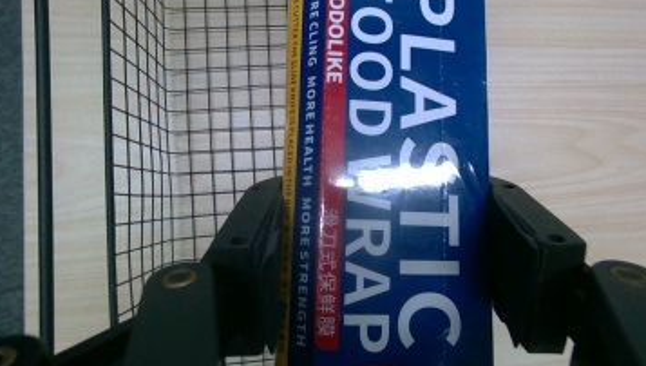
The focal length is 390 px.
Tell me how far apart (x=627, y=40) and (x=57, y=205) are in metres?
0.39

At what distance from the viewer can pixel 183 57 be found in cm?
25.0

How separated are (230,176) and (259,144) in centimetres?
2.7

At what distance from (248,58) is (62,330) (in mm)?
201

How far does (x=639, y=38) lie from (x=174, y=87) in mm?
319

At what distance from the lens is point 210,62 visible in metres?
0.25

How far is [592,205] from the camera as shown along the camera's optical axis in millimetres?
257

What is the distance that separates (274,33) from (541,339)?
0.23 m

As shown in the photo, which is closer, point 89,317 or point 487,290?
point 487,290

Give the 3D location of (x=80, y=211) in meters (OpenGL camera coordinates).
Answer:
(-0.148, -0.017, -0.247)

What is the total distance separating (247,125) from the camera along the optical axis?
25.0 centimetres

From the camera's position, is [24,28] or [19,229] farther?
[19,229]

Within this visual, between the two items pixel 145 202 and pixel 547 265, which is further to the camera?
pixel 145 202

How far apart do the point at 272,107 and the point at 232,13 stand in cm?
6.6

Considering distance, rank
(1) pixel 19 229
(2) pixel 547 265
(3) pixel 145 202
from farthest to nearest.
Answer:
(1) pixel 19 229 > (3) pixel 145 202 > (2) pixel 547 265

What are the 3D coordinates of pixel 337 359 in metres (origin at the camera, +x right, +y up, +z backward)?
(0.003, -0.033, -0.074)

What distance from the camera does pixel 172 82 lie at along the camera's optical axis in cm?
24.8

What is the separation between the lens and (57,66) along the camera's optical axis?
0.25 metres

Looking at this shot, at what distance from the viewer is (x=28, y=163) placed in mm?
248

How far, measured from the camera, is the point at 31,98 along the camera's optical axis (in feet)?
0.81

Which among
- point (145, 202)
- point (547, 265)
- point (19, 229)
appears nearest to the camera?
point (547, 265)

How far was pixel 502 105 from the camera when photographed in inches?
10.17

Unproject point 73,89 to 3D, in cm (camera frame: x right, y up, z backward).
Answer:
(-15.4, 5.8, -24.9)
